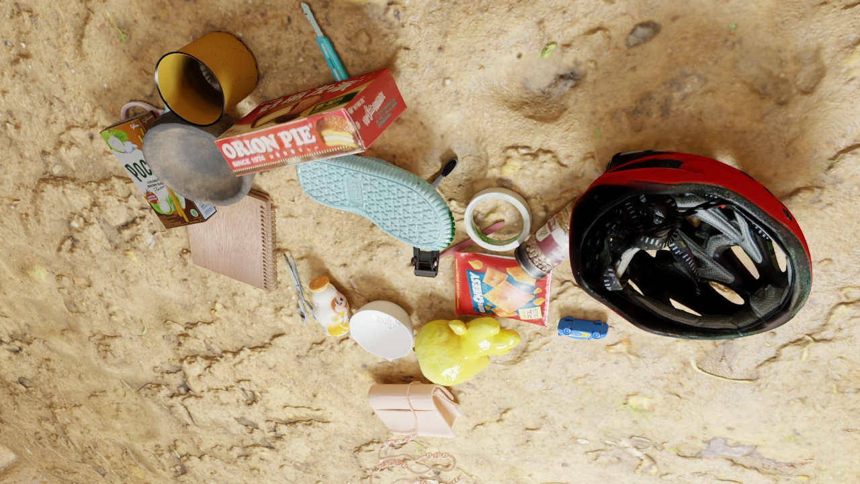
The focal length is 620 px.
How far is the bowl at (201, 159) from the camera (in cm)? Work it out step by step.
Edge pixels: (153, 174), (254, 174)
Actual size ≈ 14.9 cm
Size in pixels = 254 - 153 = 101 px
Distance from the camera = focal length · actual size / size in pixels = 620 · 14.9 / 101 = 91.5 cm
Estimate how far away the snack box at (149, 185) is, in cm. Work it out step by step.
Edge pixels: (127, 117), (194, 223)
Actual size ≈ 20.2 cm
Size in pixels = √((194 - 127)² + (223 - 117)²) = 125 px
Distance from the camera = focal length · actual size / size in pixels = 620 · 20.2 / 125 = 100.2 cm
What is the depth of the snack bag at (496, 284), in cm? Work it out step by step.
Edge pixels: (454, 282), (550, 294)
Actual size ≈ 14.5 cm
Size in pixels = √((550 - 454)² + (294 - 282)²) = 97 px
Distance from the camera = focal length · actual size / size in pixels = 620 · 14.5 / 97 = 92.7 cm
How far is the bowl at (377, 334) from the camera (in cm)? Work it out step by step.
Edge pixels: (349, 330), (413, 330)
Actual size ≈ 11.0 cm
Size in pixels = 413 - 349 = 64 px
Distance from the camera = focal length · actual size / size in pixels = 620 · 11.0 / 64 = 106.6 cm
